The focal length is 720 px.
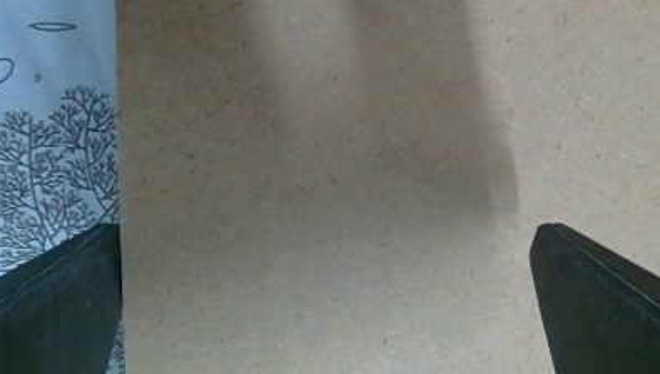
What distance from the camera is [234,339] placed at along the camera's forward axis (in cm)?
16.4

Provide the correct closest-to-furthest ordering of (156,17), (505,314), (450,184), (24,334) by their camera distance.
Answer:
(24,334), (156,17), (450,184), (505,314)

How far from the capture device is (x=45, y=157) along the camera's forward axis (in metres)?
0.154

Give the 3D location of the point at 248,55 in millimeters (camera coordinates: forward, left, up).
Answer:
(135, 15, 25)

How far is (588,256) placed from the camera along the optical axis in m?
0.120

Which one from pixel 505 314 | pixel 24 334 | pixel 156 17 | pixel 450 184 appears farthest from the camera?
pixel 505 314

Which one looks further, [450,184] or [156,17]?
[450,184]

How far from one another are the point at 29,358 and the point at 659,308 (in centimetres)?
8.6

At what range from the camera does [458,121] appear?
0.495ft

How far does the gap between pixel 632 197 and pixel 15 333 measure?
137 mm

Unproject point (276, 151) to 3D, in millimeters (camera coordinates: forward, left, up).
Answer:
(145, 11, 7)

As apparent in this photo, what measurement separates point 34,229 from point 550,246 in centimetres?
11.0

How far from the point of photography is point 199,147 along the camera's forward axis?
14.2 cm

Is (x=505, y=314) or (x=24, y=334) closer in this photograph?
(x=24, y=334)

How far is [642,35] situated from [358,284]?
8.3 cm

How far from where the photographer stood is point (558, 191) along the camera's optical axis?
16.5 centimetres

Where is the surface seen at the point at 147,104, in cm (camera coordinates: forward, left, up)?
(13.6, 3.4, 1.6)

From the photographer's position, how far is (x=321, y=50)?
13.8 centimetres

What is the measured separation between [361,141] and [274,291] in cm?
3.9

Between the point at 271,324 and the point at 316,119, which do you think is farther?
the point at 271,324

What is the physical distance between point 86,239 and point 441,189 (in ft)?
0.242

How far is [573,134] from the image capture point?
6.26 inches

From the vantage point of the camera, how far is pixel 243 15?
0.132m
